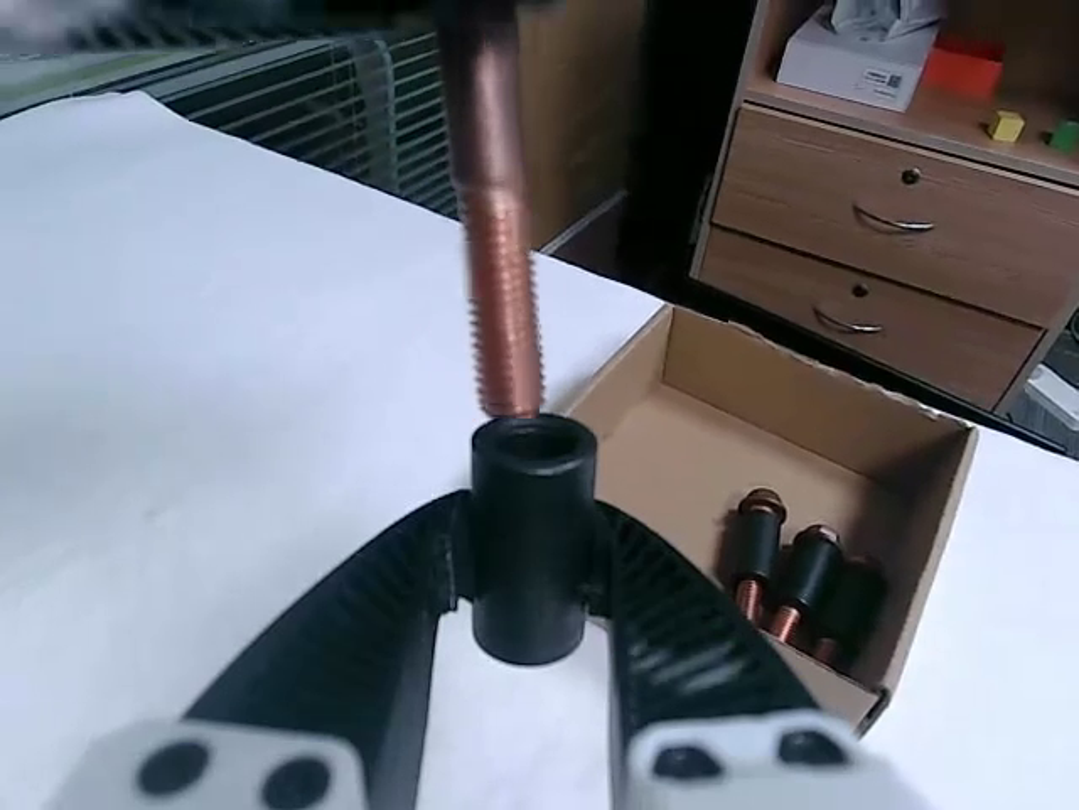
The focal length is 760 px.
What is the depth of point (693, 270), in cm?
130.5
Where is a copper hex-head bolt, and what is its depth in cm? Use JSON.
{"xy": [815, 557], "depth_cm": 32.2}
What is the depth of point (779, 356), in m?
0.376
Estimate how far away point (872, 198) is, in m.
1.084
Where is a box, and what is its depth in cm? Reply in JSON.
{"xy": [867, 71], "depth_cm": 106.0}
